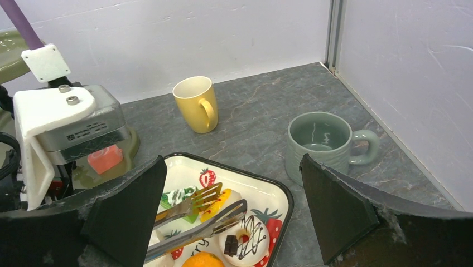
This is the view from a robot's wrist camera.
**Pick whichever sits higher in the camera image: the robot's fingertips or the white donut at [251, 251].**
In the camera image, the robot's fingertips appear higher than the white donut at [251, 251].

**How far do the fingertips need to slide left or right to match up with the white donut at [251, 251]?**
Roughly 0.022 meters right.

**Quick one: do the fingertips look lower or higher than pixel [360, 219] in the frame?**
In the frame, the fingertips appear higher than pixel [360, 219].

